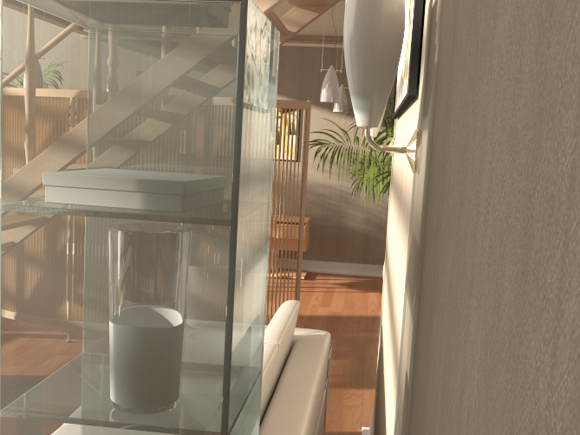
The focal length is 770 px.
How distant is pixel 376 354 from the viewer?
5152 millimetres

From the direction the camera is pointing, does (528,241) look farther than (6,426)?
No

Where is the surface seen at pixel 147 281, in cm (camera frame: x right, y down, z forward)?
(-21, 9, 112)

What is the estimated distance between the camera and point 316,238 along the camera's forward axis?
8.27 meters

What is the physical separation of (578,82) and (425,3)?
1336 mm

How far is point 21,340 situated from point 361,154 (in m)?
6.69

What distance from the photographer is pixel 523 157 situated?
0.43 meters

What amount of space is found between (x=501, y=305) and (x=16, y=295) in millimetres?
873

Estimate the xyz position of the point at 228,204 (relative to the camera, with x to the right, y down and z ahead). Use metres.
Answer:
(-0.09, -0.02, 1.10)

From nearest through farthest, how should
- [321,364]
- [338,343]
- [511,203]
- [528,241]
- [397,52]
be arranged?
[528,241], [511,203], [397,52], [321,364], [338,343]

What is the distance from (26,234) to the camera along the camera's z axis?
3.72 feet

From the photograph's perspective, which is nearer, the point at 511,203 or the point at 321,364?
the point at 511,203

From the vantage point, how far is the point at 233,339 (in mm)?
1128

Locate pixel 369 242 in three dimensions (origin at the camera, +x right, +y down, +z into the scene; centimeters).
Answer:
(85, 26, 820)

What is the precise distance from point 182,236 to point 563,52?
2.67ft

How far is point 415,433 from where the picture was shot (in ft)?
3.42

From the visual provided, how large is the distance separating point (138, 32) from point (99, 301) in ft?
1.30

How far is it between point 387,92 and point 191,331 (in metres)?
0.57

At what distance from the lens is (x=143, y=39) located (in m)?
1.09

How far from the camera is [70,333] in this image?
114 cm

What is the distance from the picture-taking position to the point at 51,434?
1161mm

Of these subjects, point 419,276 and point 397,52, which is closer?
point 419,276

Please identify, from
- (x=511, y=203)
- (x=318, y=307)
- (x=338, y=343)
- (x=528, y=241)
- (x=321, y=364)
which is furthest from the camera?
(x=318, y=307)
